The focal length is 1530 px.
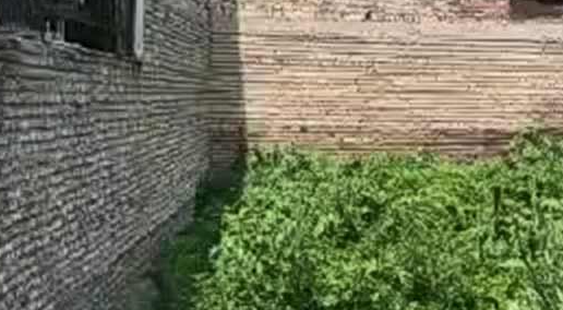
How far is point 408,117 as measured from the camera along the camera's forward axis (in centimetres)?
2027

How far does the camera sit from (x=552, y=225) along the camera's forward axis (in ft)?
34.7

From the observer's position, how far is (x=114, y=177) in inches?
390

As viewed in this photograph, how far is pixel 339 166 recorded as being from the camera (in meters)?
18.2

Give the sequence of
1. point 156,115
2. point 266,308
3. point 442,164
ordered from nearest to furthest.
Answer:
point 266,308
point 156,115
point 442,164

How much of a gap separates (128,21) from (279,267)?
8.04ft

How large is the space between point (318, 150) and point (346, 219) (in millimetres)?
7376

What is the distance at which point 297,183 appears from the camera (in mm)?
16324

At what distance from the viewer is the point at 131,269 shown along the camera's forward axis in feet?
34.9

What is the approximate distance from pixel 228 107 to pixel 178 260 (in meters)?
8.59

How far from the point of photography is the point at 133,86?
36.3 ft

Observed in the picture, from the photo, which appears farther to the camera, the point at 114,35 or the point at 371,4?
the point at 371,4

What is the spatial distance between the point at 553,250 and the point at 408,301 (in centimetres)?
114

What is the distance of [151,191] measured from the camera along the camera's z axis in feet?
39.8

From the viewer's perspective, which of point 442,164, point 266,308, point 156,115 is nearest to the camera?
point 266,308

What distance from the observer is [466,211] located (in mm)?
13582

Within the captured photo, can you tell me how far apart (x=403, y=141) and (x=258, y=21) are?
248cm

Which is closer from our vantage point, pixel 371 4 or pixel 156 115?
pixel 156 115

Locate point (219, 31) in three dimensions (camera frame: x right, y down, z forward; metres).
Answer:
(-0.78, -1.59, 19.78)

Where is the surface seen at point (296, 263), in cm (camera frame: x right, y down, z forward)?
(9, 67, 951)

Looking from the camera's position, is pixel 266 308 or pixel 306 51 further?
pixel 306 51

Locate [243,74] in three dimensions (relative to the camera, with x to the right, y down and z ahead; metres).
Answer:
(-0.48, -1.04, 19.91)

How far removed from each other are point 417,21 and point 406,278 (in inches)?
446
